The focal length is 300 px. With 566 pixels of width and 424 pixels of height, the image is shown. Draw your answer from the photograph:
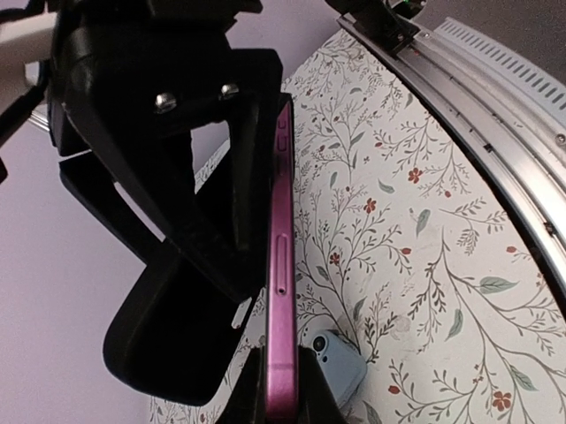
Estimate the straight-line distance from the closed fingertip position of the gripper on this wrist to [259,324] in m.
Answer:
0.312

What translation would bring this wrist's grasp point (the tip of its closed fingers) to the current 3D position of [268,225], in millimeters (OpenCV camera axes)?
(-4, -46, 2)

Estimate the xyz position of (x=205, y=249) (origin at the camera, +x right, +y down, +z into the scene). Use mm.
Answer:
(-20, 11, 81)

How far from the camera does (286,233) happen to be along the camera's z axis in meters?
0.091

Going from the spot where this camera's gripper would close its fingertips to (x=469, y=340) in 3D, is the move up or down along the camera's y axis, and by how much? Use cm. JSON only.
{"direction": "down", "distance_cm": 5.4}

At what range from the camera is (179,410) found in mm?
430

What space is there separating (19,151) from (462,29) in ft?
3.411

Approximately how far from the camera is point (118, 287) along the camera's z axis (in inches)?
26.09

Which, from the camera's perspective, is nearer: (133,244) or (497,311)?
(133,244)

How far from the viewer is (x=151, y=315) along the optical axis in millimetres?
82

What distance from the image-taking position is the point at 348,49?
52.7 centimetres

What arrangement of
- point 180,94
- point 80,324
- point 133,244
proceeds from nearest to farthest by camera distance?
1. point 180,94
2. point 133,244
3. point 80,324

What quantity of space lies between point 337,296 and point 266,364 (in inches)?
10.45

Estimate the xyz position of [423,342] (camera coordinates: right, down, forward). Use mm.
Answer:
(122, 115, 221)

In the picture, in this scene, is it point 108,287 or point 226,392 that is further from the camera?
point 108,287

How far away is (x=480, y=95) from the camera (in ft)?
0.882

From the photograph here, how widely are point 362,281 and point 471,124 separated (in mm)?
207

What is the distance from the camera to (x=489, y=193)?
0.752 ft

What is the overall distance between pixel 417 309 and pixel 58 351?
665 mm

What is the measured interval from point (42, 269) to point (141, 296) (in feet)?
2.242

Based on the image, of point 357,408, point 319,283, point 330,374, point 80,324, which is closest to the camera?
point 357,408

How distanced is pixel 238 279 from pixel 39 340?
0.658 meters

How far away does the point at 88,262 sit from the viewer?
0.638 m

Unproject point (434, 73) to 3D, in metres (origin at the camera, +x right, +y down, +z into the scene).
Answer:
(0.204, -0.177, 0.335)

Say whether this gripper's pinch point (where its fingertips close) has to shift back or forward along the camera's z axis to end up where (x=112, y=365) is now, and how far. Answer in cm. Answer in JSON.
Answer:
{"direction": "back", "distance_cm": 2.4}

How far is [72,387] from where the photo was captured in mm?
442

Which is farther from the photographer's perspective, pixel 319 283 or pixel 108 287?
pixel 108 287
